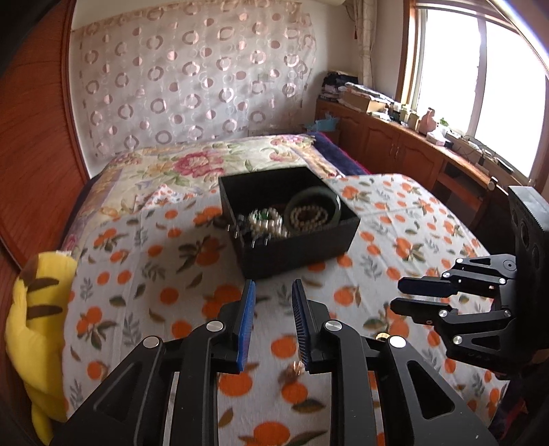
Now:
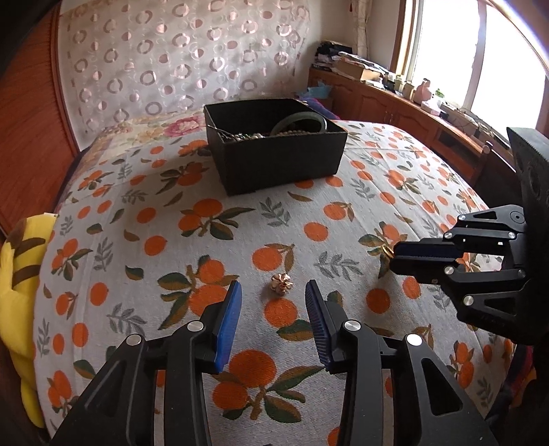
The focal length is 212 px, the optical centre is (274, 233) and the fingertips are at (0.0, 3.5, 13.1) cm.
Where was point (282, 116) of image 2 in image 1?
[297, 189]
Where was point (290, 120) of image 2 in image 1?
[305, 195]
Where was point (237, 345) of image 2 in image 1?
[260, 417]
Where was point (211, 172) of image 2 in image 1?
[228, 251]
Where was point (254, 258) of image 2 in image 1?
[272, 347]
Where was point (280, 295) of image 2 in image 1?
[294, 379]
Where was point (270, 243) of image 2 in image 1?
[286, 332]
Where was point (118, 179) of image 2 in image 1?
[135, 246]
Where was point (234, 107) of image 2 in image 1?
[248, 180]
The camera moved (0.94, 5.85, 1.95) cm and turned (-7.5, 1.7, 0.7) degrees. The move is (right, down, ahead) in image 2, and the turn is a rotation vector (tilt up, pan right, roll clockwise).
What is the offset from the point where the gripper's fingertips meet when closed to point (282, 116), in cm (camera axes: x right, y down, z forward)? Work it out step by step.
Match in image 1: (297, 189)
Lens distortion: too large to triangulate
Depth by eye ≈ 26.8 cm
Right of the camera ≈ 1.2 cm
Down from the camera ≈ -16.7 cm
From the fingertips = (right, down, depth) - fingertips = (1.2, -16.7, 26.8) - (0.0, 3.5, 13.1) = (1.2, -20.2, 13.7) cm
Is that point where the fingertips would close? no
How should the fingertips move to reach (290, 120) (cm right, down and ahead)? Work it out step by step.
Match in image 1: (305, 195)
Lens distortion: too large to triangulate
Depth by eye ≈ 23.6 cm
Right of the camera ≈ 2.1 cm
Down from the camera ≈ -14.1 cm
From the fingertips = (right, down, depth) - fingertips = (2.1, -14.1, 23.6) - (0.0, 3.5, 13.1) = (2.1, -17.6, 10.5) cm
Is that point where the fingertips would close? no
